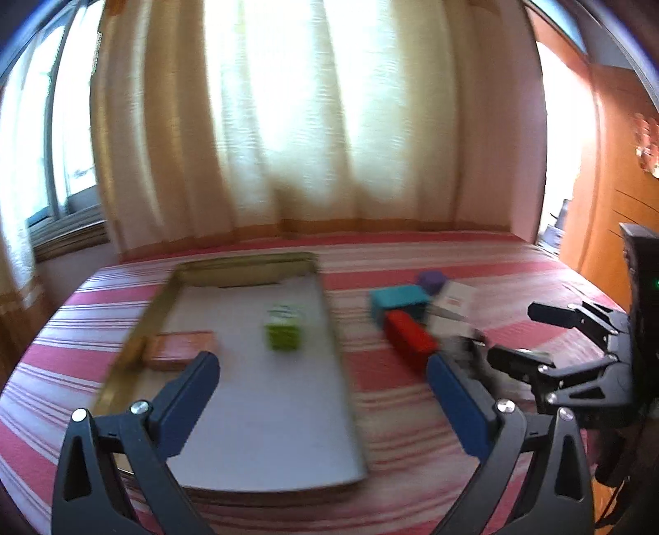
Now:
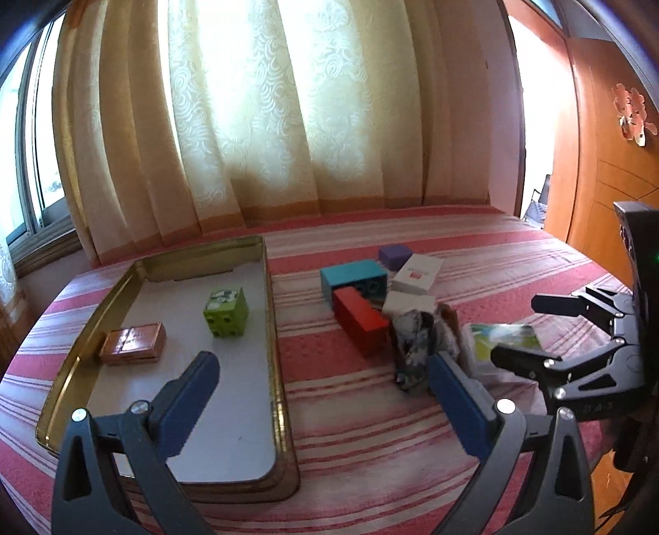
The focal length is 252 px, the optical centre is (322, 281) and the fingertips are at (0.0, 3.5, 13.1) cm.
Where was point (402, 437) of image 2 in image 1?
[447, 442]
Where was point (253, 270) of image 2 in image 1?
[303, 285]
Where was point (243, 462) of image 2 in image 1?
[321, 468]
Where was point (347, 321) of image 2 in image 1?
[398, 341]
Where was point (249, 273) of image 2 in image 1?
[299, 288]
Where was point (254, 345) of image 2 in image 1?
[316, 360]
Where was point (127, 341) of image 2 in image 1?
[176, 347]
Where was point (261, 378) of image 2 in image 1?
[329, 391]
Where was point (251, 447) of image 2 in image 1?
[328, 454]
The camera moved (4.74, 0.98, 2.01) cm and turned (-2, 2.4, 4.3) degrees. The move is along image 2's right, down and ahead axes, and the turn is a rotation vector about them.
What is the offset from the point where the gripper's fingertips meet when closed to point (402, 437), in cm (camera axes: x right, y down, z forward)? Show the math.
Same point in image 1: (447, 442)
Lens distortion: too large to triangulate
Estimated depth ≈ 13.5 cm
Right of the camera ≈ 5.2 cm
Down from the camera ≈ 10.1 cm
From the fingertips = (right, down, depth) − fingertips = (5.2, 10.1, 13.5) − (0.0, 3.5, 13.1) = (5.2, 6.6, 0.4) cm
Is that point where the fingertips would close? no
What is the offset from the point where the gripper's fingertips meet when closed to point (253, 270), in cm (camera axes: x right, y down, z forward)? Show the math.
Same point in image 1: (303, 285)
Lens distortion: small
With the camera's turn undone = (303, 285) rotated by (2, -2.4, -4.3) degrees = (292, 278)
Parallax in x = 292 − 253 = 39 px
Pixels from centre = 292 − 322 = -30 px
Depth = (focal length × move right − pixels from centre × move ahead) ÷ parallax = (252 × 4.74 − (-30) × 2.01) ÷ 39 = (1194.48 − (-60.3)) ÷ 39 = 1254.78 ÷ 39 = 32.2 cm
Right of the camera ≈ -9.0 cm
Down from the camera ≈ -1.4 cm
From the fingertips = (right, down, depth) − fingertips = (-9.0, -1.4, 32.2) − (0.0, 3.5, 13.1) = (-9.0, -4.9, 19.1) cm
Is that point where the fingertips would close? no
